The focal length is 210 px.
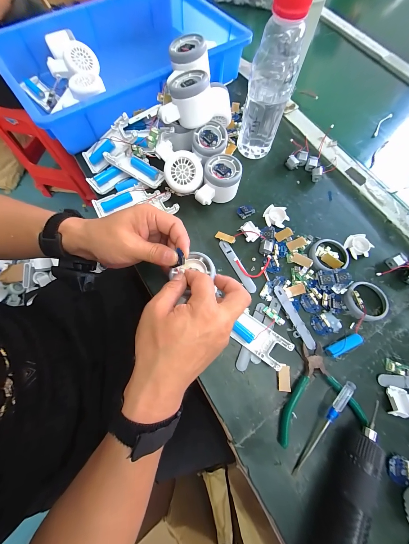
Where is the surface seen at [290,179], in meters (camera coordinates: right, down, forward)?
(0.159, -0.171, 0.382)

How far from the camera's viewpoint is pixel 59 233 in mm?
249

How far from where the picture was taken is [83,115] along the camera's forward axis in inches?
12.97

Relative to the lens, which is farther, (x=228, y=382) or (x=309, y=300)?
(x=309, y=300)

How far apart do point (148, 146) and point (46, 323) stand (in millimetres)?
378

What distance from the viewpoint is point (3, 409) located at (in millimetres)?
234

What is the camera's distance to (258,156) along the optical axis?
39.0 centimetres

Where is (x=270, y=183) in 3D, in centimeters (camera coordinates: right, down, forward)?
(12.2, -16.4, 38.2)

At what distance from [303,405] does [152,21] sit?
805mm

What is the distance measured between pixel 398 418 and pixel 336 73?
833 mm

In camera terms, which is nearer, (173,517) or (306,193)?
(306,193)

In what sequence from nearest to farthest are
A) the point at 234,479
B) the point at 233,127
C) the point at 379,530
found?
the point at 379,530 → the point at 233,127 → the point at 234,479

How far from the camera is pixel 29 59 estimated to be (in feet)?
1.36

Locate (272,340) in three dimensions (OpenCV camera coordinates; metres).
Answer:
(0.090, 0.091, 0.275)

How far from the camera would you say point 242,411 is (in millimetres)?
256

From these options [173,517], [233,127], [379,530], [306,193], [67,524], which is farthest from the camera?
[173,517]

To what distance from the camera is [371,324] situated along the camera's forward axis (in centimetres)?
29.7

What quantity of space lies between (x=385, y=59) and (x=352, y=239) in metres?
0.53

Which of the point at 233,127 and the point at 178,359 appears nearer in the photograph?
the point at 178,359

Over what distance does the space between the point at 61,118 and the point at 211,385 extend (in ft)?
1.48

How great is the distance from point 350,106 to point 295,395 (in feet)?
2.62

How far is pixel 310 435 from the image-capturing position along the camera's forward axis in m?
0.25

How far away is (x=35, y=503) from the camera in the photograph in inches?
10.31
